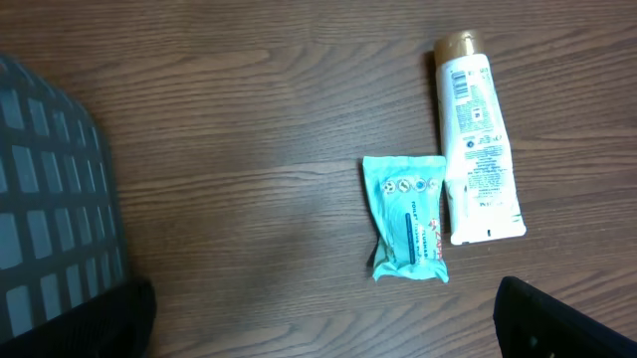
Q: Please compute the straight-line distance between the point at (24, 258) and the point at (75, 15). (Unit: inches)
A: I get 10.4 in.
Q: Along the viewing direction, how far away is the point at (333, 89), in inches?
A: Estimated at 13.4 in.
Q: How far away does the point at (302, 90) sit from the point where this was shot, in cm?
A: I'd estimate 33.7 cm.
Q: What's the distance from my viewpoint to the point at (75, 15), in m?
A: 0.313 m from the camera.
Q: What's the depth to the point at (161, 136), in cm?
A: 32.0 cm from the camera.
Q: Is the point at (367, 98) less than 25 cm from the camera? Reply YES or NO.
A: NO
